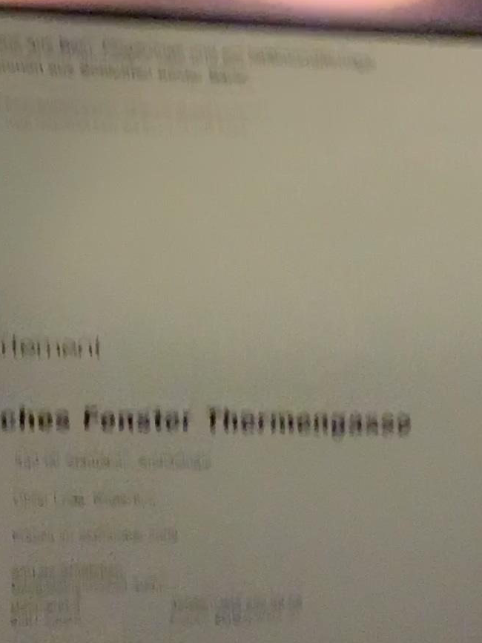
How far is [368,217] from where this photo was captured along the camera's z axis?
59 cm

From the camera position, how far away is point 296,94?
0.55 m

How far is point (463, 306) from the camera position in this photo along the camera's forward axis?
2.03 ft

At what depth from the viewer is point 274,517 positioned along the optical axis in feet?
2.22

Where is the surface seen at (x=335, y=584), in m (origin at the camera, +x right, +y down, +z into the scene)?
(0.05, 0.15, 0.71)

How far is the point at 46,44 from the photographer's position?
528 millimetres

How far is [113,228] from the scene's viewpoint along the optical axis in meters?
0.57

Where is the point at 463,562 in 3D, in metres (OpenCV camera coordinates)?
(0.13, 0.14, 0.71)

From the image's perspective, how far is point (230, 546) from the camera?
685 millimetres

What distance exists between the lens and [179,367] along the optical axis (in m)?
0.62

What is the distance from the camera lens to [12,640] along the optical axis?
0.71 m

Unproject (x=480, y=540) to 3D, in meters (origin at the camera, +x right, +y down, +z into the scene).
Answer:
(0.14, 0.12, 0.70)

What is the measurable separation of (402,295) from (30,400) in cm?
20
